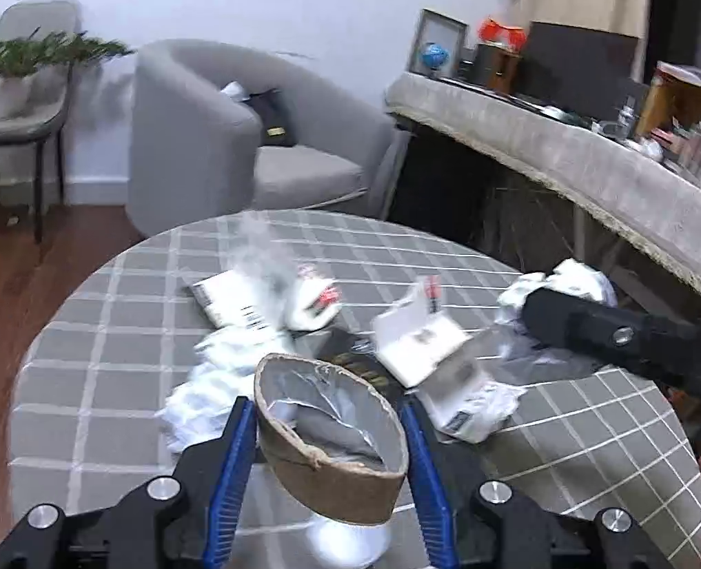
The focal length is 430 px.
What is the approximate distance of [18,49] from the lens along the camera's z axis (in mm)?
772

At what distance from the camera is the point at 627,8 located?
105.0 centimetres

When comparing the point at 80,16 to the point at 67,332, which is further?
the point at 80,16

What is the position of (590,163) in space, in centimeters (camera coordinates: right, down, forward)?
(56.8, -28.9, 85.9)

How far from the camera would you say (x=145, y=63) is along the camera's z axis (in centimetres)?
90.6

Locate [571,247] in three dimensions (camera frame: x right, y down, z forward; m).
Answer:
(0.772, -0.134, 1.337)

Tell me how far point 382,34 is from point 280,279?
5.328 ft

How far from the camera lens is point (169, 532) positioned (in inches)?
2.50

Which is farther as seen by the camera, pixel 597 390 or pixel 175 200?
pixel 175 200

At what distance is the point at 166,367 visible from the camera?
0.683ft

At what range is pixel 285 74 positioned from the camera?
1354 mm

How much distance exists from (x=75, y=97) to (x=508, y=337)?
1658 mm

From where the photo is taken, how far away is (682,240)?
0.65 meters

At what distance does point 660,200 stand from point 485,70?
3.716 ft

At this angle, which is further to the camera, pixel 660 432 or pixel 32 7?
pixel 32 7

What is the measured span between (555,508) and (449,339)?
125 mm

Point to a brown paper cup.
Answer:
(331,452)

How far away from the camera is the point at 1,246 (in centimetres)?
103.8
